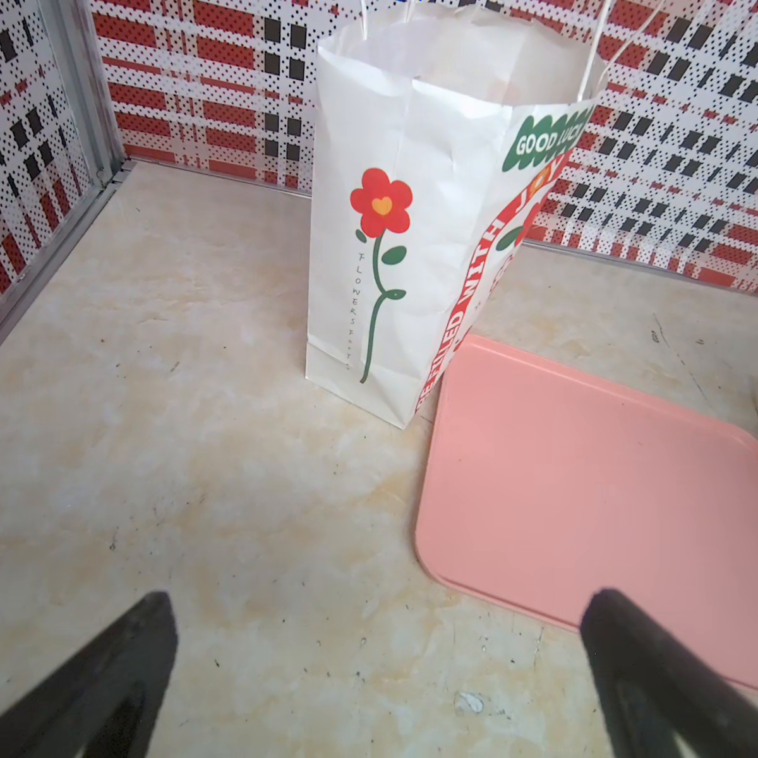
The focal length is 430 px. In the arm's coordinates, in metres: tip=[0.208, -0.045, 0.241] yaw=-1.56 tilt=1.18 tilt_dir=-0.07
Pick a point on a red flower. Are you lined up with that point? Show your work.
Red flower: at (396, 223)
Going straight down, the gripper lands at: (302, 714)
Gap right in the image ≈ 0.020 m
Gap up in the image ≈ 0.218 m
Image right, in the arm's axes = (cos(yaw), sin(yaw)) = (cos(-1.56), sin(-1.56)) = (0.011, -1.000)
Image up, in the arm's axes = (-sin(yaw), cos(yaw)) = (1.000, 0.011)
Move = gap right × image right + gap up × image up = 0.020 × (0.011, -1.000) + 0.218 × (1.000, 0.011) = (0.218, -0.018) m
Target = tip + move = (0.208, -0.045) + (0.218, -0.018) = (0.426, -0.063) m
Distance to move = √(0.218² + (-0.018)²) = 0.219 m
Lined up (within 0.02 m)? 0.219 ≥ 0.02, so no
